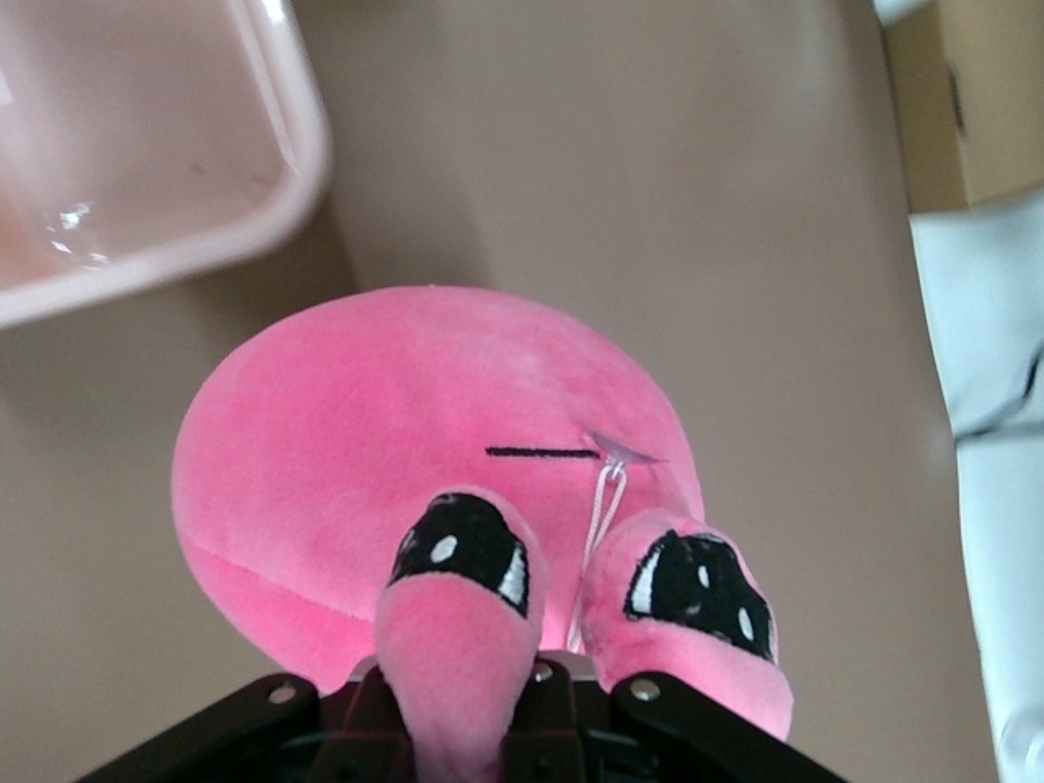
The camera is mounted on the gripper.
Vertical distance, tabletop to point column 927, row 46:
3cm
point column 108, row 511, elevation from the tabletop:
0cm
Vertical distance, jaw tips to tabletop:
33cm
